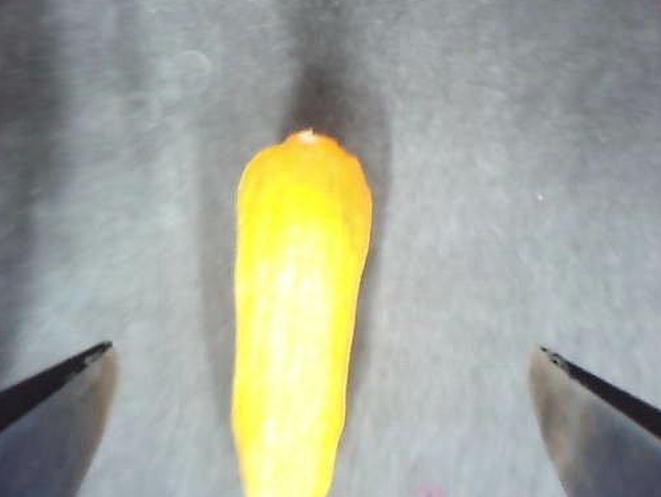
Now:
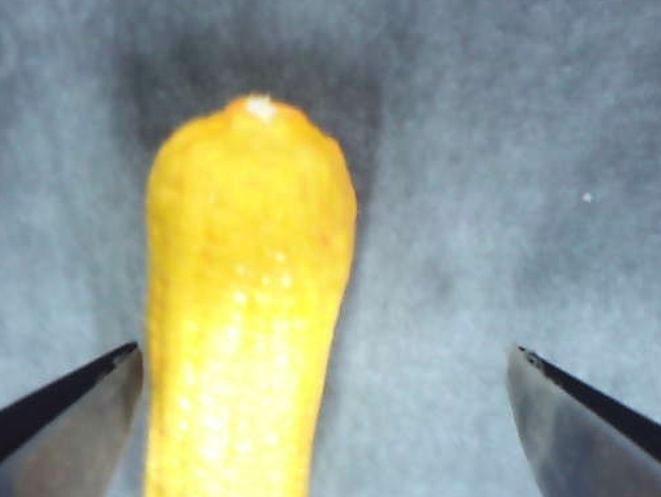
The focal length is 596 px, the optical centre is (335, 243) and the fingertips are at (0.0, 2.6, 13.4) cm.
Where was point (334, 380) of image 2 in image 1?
[365, 338]
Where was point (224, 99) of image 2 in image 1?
[287, 134]
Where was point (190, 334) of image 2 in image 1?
[262, 279]
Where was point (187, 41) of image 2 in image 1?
[266, 102]
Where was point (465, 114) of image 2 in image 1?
[448, 141]
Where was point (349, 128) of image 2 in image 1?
[370, 152]
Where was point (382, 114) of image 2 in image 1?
[392, 143]
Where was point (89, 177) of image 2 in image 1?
[201, 193]
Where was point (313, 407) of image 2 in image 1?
[345, 337]
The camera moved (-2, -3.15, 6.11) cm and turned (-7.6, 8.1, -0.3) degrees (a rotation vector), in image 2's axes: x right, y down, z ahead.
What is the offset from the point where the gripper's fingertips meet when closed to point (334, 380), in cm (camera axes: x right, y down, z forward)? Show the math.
Same point in image 1: (365, 338)
Lens distortion: small
With the camera's turn undone = (365, 338) rotated by (7.6, -8.1, 0.3) degrees = (280, 258)
Parallax in y = 258 - 380 = -122 px
Pixels from centre = 258 - 243 = 15 px
Depth = (focal length * move down - pixels from centre * move ahead) / parallax = (596 * (-3.15) - 15 * 6.11) / (-122) = (-1877.4 - 91.65) / (-122) = -1969.05 / (-122) = 16.1 cm
Right of the camera = (x - centre x) * depth / focal length = (334 - 335) * 16.1 / 596 = 0.0 cm
Down from the camera = (y - centre y) * depth / focal length = (380 - 243) * 16.1 / 596 = 3.7 cm
From the fingertips = (right, down, depth) - fingertips = (0.0, 3.7, 16.1) - (0.0, 2.6, 13.4) = (0.0, 1.1, 2.7) cm
Between the fingers? no
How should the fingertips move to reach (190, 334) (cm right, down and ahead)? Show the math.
Same point in image 1: (262, 279)
Lens distortion: small
With the camera's turn undone = (262, 279) rotated by (7.6, -8.1, 0.3) degrees = (174, 199)
Parallax in y = 199 - 334 = -135 px
Pixels from centre = 199 - 243 = -44 px
Depth = (focal length * move down - pixels from centre * move ahead) / parallax = (596 * (-3.15) - (-44) * 6.11) / (-135) = (-1877.4 - (-268.84)) / (-135) = -1608.56 / (-135) = 11.9 cm
Right of the camera = (x - centre x) * depth / focal length = (190 - 335) * 11.9 / 596 = -2.9 cm
Down from the camera = (y - centre y) * depth / focal length = (334 - 243) * 11.9 / 596 = 1.8 cm
From the fingertips = (right, down, depth) - fingertips = (-2.9, 1.8, 11.9) - (0.0, 2.6, 13.4) = (-2.9, -0.8, -1.5) cm
Between the fingers? maybe
